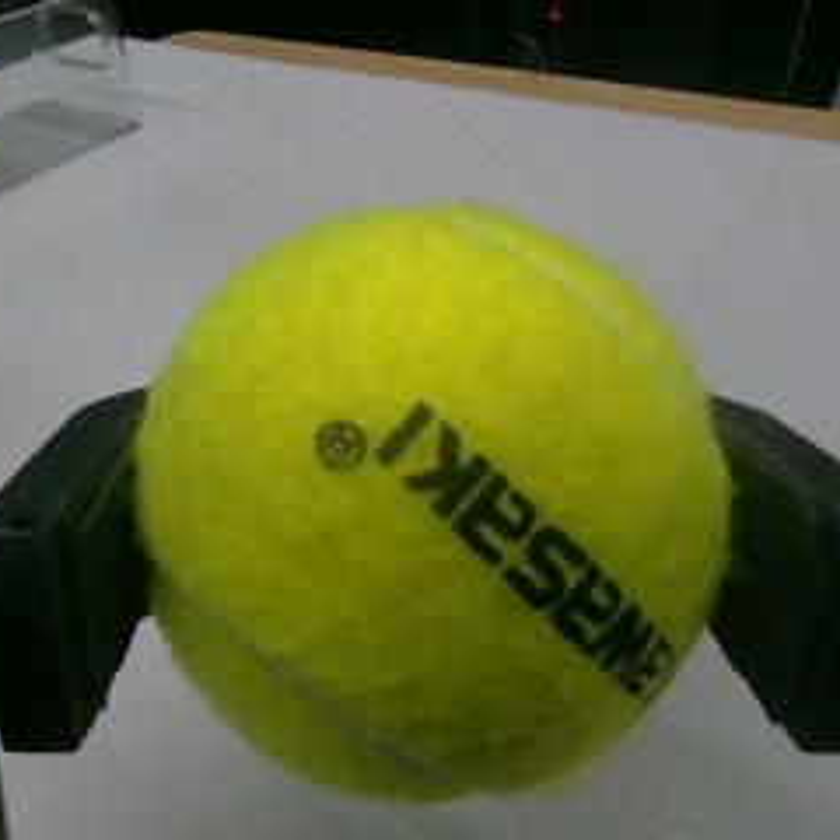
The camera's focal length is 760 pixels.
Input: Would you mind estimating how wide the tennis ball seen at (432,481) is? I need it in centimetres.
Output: 5.8 centimetres
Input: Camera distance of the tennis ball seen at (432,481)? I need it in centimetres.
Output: 6.6 centimetres
